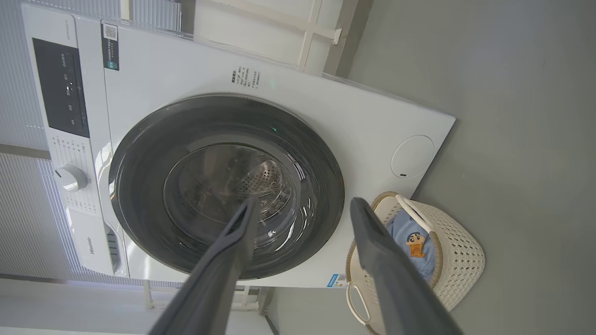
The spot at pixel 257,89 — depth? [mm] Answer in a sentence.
In this image, the depth of the spot at pixel 257,89 is roughly 390 mm.

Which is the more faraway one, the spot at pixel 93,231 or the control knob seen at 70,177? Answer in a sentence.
Between the spot at pixel 93,231 and the control knob seen at 70,177, the object deeper in the scene is the spot at pixel 93,231.

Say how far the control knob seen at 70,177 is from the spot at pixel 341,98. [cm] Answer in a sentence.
The distance from the control knob seen at 70,177 to the spot at pixel 341,98 is 53 cm.

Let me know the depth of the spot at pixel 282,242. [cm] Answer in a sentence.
From where the picture was taken, the spot at pixel 282,242 is about 56 cm away.

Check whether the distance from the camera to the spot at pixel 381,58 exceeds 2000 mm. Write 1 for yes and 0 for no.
0

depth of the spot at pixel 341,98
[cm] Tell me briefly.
The spot at pixel 341,98 sits 42 cm from the camera.

